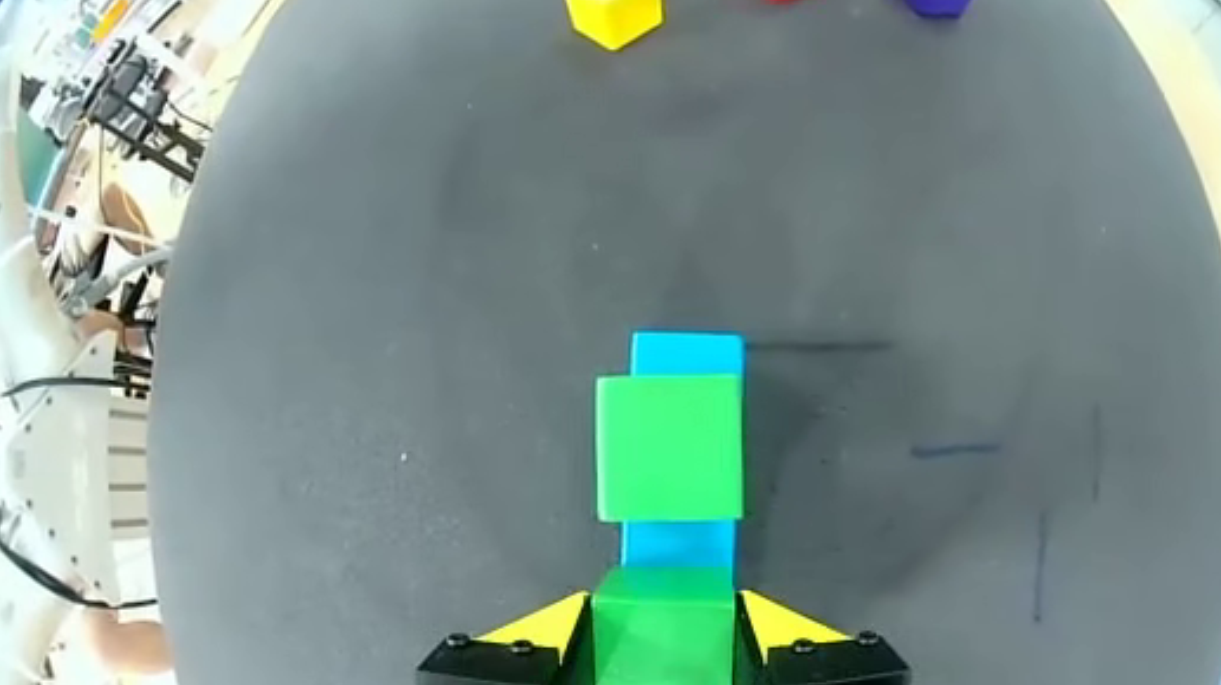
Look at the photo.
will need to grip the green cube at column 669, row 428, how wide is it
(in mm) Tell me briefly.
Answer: Approximately 29 millimetres.
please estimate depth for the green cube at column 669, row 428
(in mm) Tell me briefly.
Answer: The green cube at column 669, row 428 sits about 101 millimetres away.
